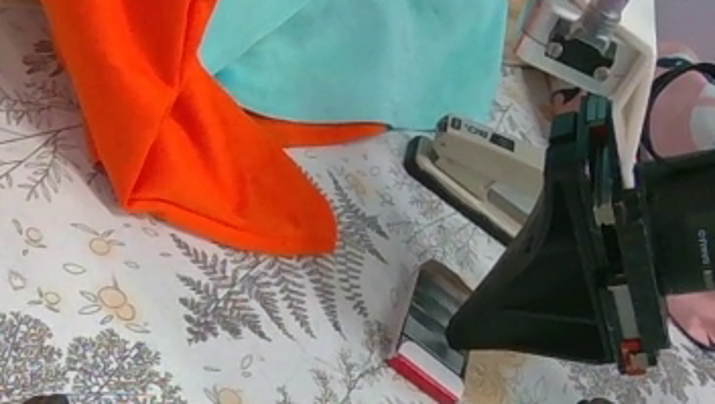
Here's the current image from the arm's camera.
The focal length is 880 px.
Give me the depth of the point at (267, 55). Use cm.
The picture puts the point at (267, 55) at a depth of 45.6 cm.
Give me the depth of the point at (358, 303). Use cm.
The picture puts the point at (358, 303) at a depth of 42.0 cm.
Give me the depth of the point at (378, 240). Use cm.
The picture puts the point at (378, 240) at a depth of 46.2 cm.
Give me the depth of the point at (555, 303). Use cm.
The picture puts the point at (555, 303) at a depth of 38.1 cm.
